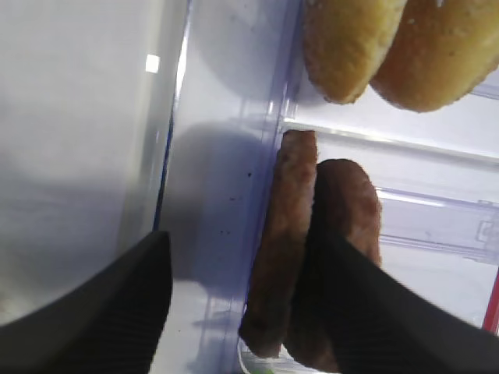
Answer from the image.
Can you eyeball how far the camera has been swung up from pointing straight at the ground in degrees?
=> About 14°
